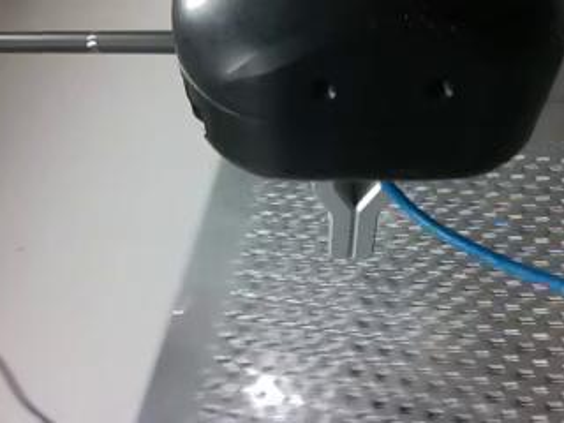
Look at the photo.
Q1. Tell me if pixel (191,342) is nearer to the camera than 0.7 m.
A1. Yes

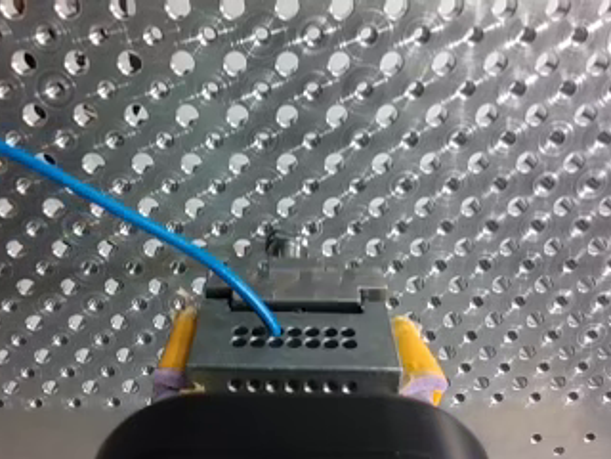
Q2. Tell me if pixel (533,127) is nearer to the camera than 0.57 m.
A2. Yes

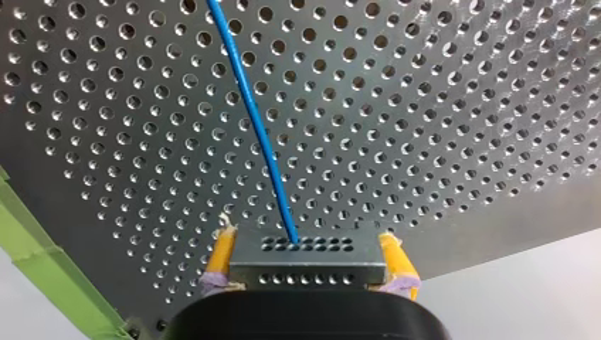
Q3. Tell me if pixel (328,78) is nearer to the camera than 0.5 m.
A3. Yes

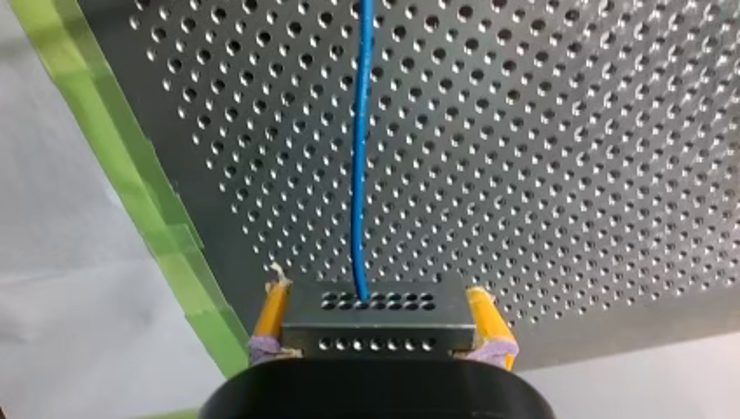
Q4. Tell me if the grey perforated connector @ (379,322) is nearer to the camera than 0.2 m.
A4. Yes

